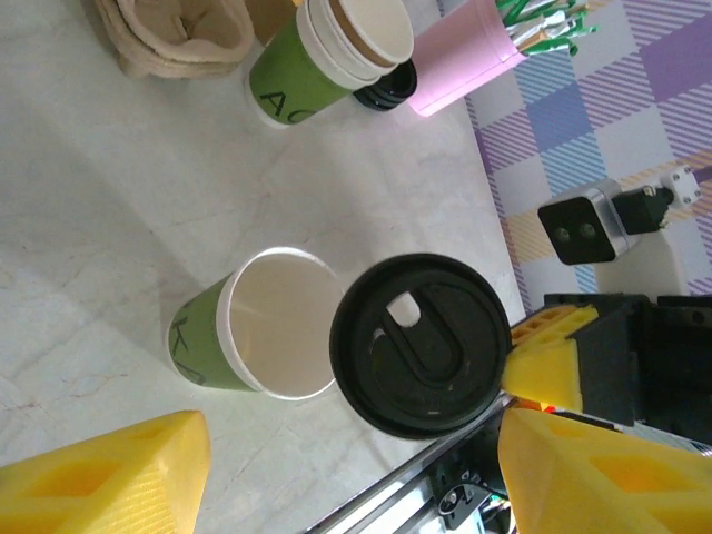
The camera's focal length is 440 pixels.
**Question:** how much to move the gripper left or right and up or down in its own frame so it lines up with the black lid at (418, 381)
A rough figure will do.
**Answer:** right by 3 centimetres and down by 6 centimetres

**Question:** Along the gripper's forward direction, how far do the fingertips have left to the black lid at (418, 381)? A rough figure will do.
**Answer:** 9 centimetres

